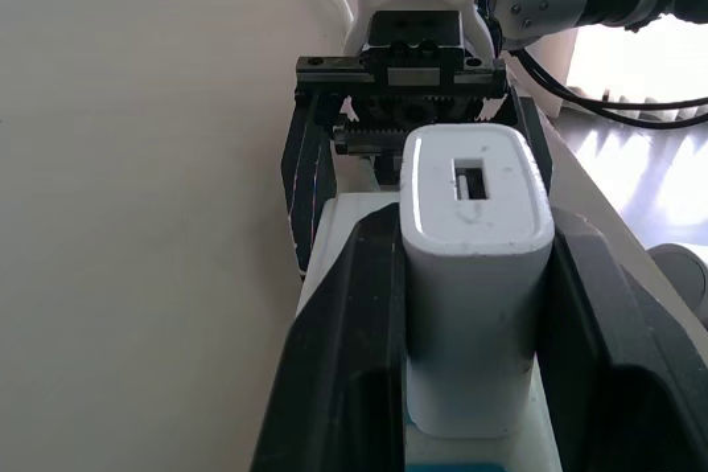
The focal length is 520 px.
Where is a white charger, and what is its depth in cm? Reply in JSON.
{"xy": [474, 259], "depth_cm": 7.2}
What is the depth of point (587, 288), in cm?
6.8
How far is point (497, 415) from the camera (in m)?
0.089
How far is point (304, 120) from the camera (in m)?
0.182
